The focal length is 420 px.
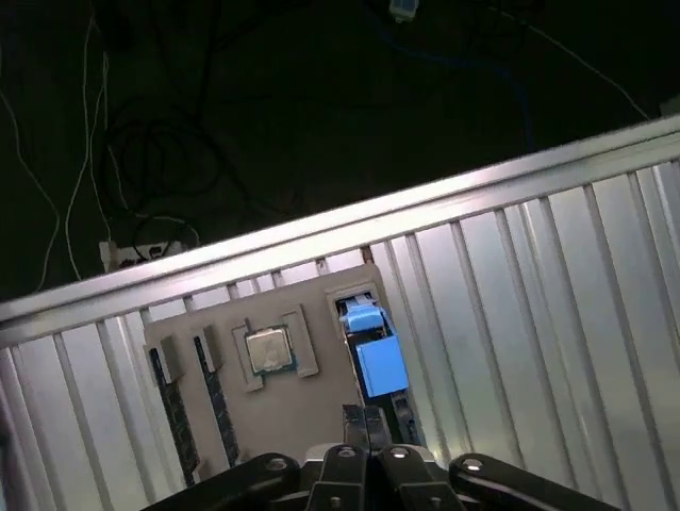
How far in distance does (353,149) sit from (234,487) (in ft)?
3.806

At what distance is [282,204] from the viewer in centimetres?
120.3

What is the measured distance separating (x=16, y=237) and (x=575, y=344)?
1.439 m

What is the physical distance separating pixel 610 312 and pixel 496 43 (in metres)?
1.080

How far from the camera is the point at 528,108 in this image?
1201 millimetres

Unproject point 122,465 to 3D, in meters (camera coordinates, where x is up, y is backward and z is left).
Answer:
(-0.185, -0.363, 0.191)

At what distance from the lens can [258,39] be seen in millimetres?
1193

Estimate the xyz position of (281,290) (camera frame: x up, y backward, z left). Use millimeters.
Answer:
(-29, -357, 49)

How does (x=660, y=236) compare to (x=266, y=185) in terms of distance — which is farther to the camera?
(x=266, y=185)

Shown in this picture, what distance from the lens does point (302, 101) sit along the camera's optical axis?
1198 millimetres

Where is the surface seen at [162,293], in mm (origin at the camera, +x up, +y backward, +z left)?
(-33, -363, 154)

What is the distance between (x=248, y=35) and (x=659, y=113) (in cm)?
119.8

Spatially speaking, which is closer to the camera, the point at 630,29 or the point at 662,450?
the point at 662,450

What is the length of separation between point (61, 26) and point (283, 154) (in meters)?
0.746

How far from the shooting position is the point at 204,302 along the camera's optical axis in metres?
0.362

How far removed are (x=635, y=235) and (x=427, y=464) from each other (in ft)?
1.152

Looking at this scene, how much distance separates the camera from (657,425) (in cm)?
36.2

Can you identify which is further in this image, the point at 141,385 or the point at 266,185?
the point at 266,185

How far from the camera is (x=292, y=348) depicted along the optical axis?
0.345 meters

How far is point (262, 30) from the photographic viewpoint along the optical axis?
3.912 ft

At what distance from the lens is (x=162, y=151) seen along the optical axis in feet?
3.968
